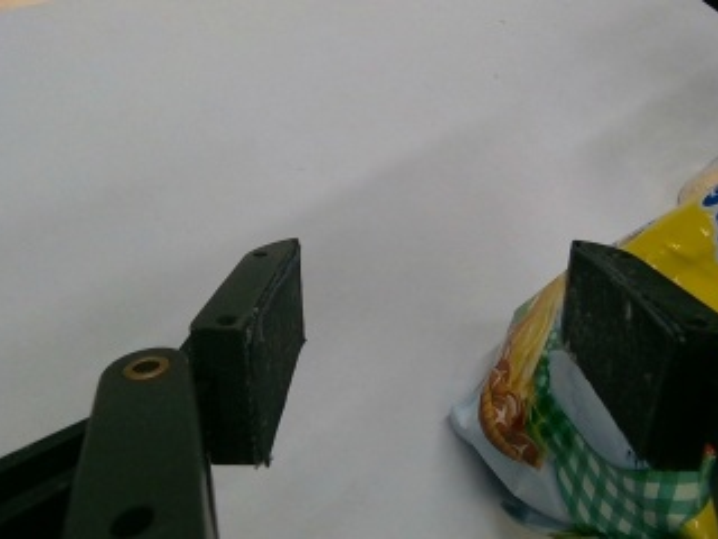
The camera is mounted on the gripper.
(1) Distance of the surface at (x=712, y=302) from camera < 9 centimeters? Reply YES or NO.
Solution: NO
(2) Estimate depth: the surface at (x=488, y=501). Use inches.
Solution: 7.4 inches
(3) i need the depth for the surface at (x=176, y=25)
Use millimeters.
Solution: 285 millimeters
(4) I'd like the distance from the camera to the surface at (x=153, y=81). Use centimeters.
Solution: 25.9 centimeters
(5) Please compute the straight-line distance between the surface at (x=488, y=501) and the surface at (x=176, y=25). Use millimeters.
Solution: 296 millimeters
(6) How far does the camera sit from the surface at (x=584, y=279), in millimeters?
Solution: 96 millimeters
